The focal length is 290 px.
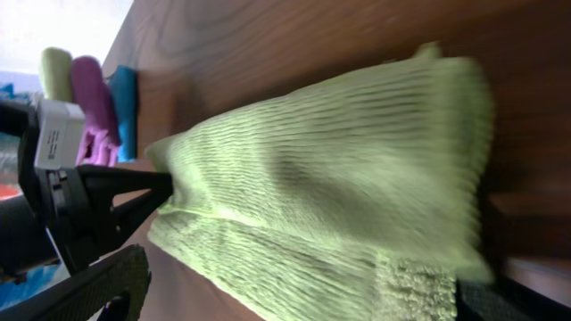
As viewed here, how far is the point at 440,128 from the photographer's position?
7.7 cm

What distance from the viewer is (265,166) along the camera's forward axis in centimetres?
13.1

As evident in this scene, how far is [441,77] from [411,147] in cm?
2.0

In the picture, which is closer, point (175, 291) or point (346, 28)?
point (346, 28)

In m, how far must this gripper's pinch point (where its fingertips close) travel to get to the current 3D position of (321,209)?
0.026

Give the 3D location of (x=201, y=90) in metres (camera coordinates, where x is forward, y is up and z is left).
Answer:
(0.237, 0.056, 0.067)

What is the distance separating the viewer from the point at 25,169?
0.617 ft

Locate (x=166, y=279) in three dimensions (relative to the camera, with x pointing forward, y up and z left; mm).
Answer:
(334, -140, 135)

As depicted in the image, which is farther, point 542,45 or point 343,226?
point 343,226

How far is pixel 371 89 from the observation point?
90mm

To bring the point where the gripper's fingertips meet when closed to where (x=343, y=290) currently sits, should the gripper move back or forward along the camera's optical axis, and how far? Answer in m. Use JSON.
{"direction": "forward", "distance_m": 0.019}

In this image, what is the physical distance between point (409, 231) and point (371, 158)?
2.4cm

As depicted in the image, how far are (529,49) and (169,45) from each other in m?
0.298

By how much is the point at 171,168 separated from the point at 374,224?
0.206 m

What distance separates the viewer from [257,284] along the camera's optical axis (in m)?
0.153

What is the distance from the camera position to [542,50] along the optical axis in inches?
2.86

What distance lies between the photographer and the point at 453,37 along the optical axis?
8.9 centimetres

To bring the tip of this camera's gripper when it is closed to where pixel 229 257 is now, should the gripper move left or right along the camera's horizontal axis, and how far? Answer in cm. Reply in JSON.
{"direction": "left", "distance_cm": 3.2}

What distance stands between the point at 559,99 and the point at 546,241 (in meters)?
0.036

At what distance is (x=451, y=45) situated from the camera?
89 millimetres

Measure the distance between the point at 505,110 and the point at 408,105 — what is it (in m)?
0.026

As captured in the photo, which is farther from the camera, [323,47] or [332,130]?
[323,47]

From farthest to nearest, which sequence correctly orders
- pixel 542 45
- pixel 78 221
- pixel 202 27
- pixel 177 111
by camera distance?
pixel 177 111
pixel 202 27
pixel 78 221
pixel 542 45

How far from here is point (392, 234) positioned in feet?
0.295

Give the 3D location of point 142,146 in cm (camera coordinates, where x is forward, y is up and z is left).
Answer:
(40.0, 1.7, 19.5)

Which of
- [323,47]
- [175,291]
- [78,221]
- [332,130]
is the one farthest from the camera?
[175,291]

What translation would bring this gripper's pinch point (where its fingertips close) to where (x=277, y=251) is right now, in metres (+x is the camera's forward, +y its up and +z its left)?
(0.053, -0.012, 0.003)
